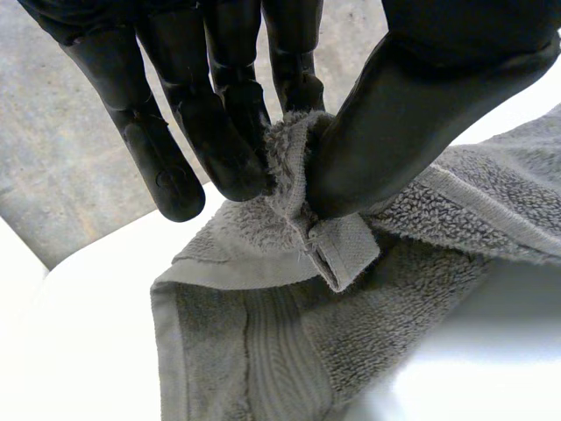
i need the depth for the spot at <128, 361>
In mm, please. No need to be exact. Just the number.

297

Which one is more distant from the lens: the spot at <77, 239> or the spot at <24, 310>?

spot at <77, 239>

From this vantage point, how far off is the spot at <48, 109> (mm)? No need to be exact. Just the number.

511

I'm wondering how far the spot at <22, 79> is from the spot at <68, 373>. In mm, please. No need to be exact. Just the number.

421

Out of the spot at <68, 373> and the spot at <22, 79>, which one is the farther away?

spot at <22, 79>

